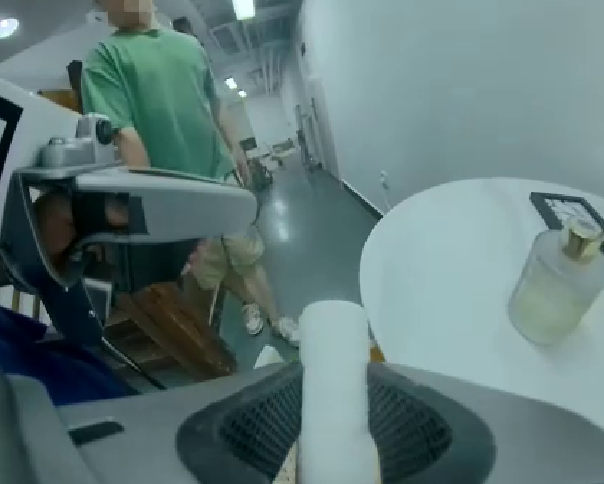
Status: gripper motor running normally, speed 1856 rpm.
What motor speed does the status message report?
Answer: 1856 rpm
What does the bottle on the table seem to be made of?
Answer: The bottle seems to be made of clear glass or plastic.
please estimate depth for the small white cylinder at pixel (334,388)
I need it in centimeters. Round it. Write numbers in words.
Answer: Nine centimetres.
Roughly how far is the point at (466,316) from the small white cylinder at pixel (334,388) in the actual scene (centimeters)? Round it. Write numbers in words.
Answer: Fifteen centimetres.
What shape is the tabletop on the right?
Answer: Round
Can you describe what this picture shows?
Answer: A gripper's camera view shows a white cylinder in front, a white table with a bottle on it to the right, and a person in a green shirt and shorts standing in a hallway.
